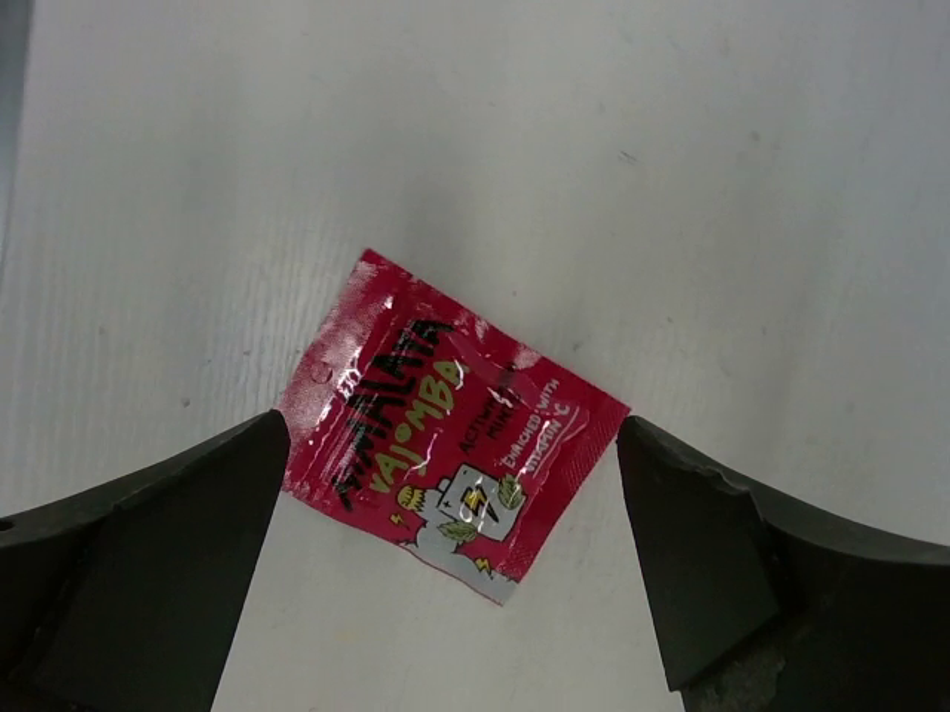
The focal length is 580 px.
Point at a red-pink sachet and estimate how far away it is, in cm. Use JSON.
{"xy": [453, 453], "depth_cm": 20.3}
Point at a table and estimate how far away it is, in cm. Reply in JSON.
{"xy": [668, 178], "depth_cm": 19.9}
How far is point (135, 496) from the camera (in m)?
0.089
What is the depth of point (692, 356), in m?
0.207
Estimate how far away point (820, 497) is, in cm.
21.4
